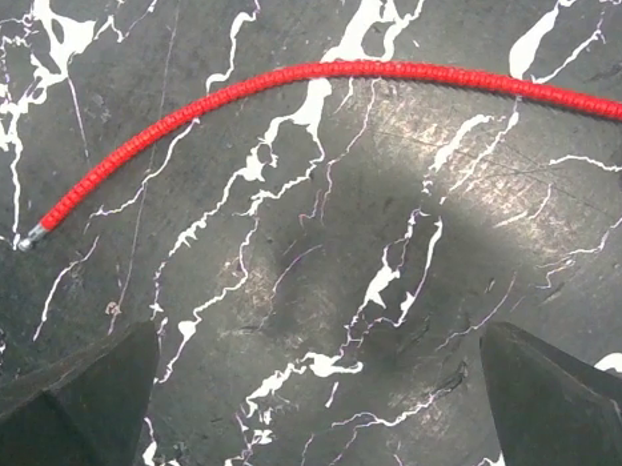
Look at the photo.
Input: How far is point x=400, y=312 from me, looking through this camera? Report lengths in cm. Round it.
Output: About 22 cm from the camera.
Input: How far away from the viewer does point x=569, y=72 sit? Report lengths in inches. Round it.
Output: 8 in.
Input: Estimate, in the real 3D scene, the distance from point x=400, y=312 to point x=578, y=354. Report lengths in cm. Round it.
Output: About 7 cm apart.
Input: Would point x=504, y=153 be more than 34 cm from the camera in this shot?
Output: Nope.
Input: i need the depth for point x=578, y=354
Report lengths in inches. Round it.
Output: I'd estimate 8 in.
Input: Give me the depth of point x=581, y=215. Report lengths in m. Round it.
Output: The depth is 0.21 m.
